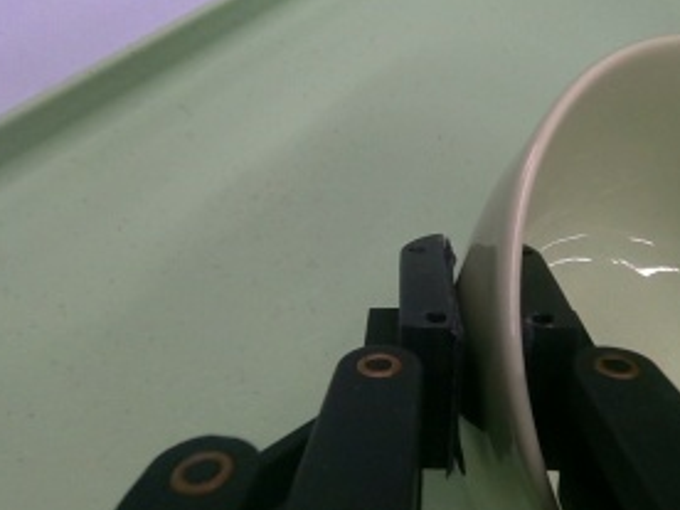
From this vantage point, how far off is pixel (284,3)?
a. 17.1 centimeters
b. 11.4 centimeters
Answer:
a
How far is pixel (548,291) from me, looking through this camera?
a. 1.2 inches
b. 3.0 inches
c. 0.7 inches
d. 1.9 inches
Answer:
b
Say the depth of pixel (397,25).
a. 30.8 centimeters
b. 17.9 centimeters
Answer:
b
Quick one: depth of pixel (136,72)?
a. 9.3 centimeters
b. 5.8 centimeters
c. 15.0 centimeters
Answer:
c
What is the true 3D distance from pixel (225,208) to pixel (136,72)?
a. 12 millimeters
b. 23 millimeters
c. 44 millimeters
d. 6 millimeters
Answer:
c
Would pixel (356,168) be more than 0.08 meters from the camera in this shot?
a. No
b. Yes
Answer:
b
